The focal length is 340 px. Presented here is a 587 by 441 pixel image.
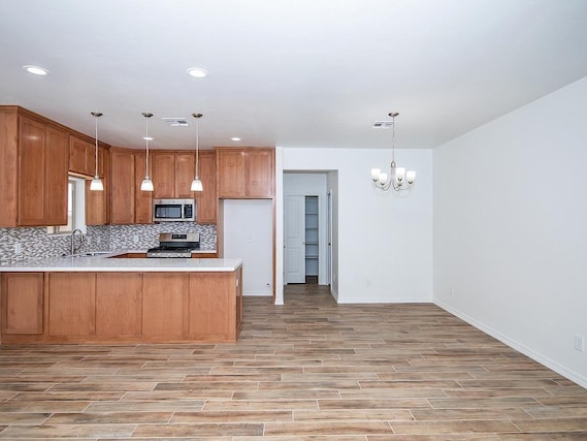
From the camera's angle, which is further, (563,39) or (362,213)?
(362,213)

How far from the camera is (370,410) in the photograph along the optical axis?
8.66 feet

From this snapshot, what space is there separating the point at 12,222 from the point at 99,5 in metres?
3.02

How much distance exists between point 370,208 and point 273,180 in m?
1.78

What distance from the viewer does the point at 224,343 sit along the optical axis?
406 centimetres

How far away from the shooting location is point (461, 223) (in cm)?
510

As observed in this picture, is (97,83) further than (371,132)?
No

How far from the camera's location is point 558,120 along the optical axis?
3332 millimetres

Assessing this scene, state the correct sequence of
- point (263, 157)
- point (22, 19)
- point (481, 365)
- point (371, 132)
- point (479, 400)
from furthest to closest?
point (263, 157) → point (371, 132) → point (481, 365) → point (479, 400) → point (22, 19)

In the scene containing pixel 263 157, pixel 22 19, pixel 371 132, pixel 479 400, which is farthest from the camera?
pixel 263 157

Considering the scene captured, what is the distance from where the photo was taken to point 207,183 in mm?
6064

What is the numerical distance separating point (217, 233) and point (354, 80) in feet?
12.6

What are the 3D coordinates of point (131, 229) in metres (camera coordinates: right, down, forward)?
(-3.02, 0.17, 6.35)

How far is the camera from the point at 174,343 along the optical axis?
160 inches

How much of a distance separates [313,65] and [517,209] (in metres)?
2.89

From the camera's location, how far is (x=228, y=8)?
6.61ft

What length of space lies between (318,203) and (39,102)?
549 cm

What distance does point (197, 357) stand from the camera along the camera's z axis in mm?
3645

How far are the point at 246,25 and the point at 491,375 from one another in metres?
3.64

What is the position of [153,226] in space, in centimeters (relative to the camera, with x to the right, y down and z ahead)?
(-263, 12, 638)

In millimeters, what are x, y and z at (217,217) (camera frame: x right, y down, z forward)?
(-1330, -55, 5927)

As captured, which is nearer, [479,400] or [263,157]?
[479,400]

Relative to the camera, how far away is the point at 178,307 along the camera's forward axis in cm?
405
